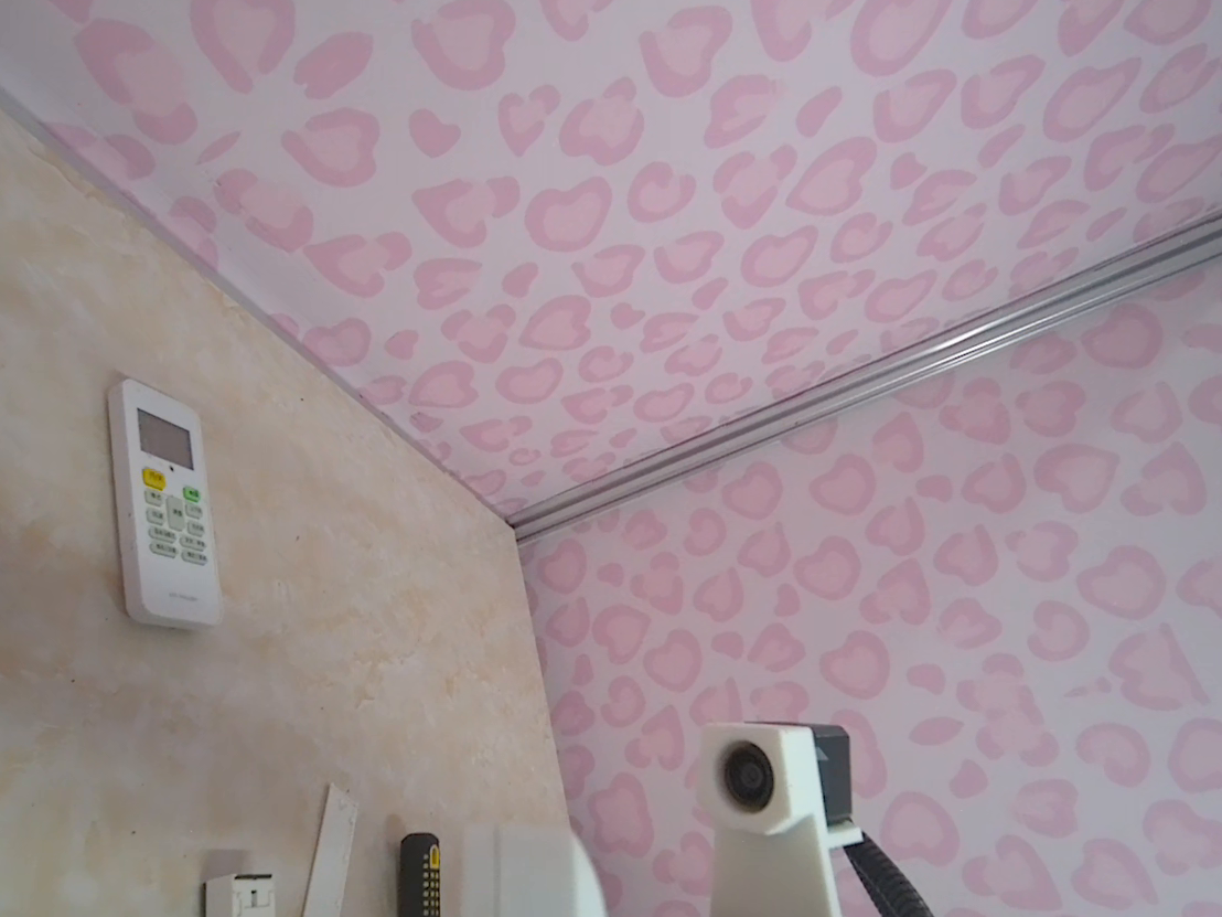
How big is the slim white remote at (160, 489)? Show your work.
Physical size ≈ 13.3 cm
Edges: (149, 388), (176, 626)
Size in pixels = √((176 - 149)² + (626 - 388)²) = 240 px
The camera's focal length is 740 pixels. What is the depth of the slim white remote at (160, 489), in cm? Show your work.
Depth = focal length × physical size / size in pixels = 740 × 13.3 / 240 = 41.0 cm
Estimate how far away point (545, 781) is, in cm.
82.2
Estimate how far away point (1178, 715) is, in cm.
71.2
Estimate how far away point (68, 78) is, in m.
0.442
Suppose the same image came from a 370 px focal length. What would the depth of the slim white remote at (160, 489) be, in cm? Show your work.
Depth = focal length × physical size / size in pixels = 370 × 13.3 / 240 = 20.5 cm
